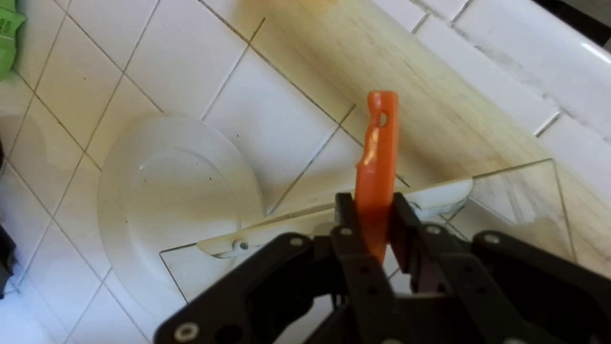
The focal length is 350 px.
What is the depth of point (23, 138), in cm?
46.1
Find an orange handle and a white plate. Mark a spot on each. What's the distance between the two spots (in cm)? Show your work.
Orange handle: pixel (379, 138), depth ≈ 15.7 cm
White plate: pixel (114, 224), depth ≈ 37.9 cm
Gap in the image plane ≈ 25.1 cm
Depth gap = 37.9 - 15.7 = 22.2 cm
Total distance = √(gap in the image plane² + depth gap²) = √(25.1² + 22.2²) = 33.5 cm
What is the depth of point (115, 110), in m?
0.388
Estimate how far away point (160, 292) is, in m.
0.367
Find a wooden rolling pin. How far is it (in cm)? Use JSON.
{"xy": [429, 96], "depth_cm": 20.5}
